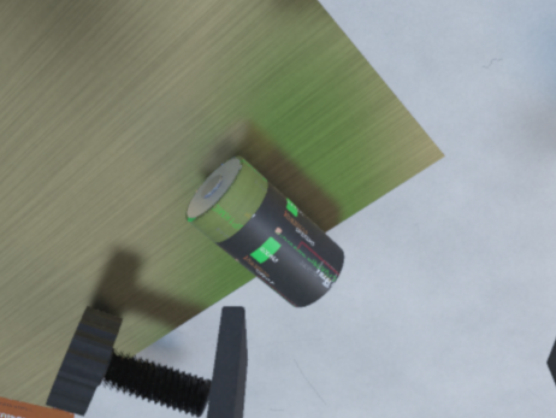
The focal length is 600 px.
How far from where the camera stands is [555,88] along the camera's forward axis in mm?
222

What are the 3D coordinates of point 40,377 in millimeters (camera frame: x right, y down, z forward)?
(-132, 94, 337)

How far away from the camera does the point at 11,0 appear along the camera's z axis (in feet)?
0.704

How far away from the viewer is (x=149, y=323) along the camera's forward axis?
30.7cm

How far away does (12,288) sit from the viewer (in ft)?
0.977

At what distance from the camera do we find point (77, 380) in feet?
0.872

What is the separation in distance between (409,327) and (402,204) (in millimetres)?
76

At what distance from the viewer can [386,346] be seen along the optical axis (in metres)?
0.308

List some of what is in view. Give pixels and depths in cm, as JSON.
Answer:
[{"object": "bolt", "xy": [119, 371], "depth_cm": 28.5}, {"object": "battery", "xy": [266, 233], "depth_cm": 23.0}]

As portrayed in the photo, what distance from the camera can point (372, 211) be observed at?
0.259 meters

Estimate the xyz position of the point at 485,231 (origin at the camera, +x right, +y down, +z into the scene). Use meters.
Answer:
(0.091, 0.010, 0.262)

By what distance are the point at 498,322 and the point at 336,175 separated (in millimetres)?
118

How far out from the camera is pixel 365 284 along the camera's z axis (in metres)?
0.284

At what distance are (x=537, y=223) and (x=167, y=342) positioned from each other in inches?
7.50

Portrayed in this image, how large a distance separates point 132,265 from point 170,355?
0.211 feet
